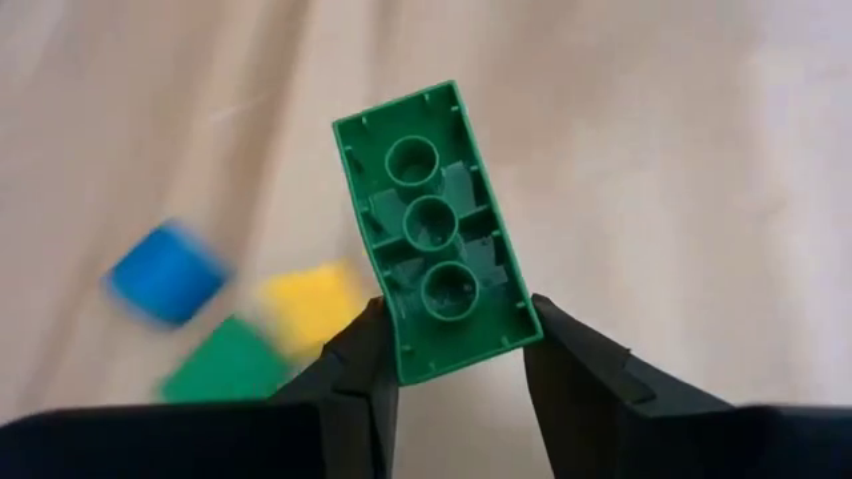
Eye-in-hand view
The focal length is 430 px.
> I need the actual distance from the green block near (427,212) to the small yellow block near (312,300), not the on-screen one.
99 millimeters
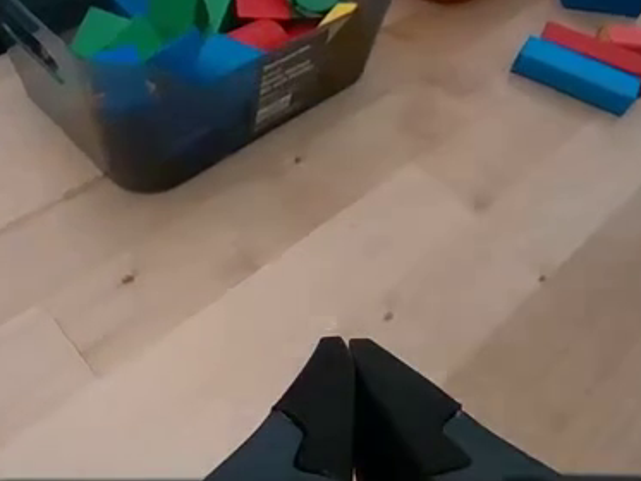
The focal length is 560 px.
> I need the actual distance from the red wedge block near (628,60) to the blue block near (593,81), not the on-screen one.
38 millimeters
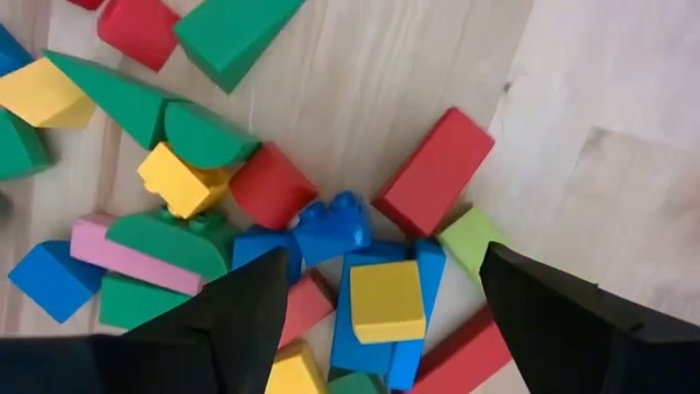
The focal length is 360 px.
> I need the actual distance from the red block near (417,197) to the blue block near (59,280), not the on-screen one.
189 millimeters
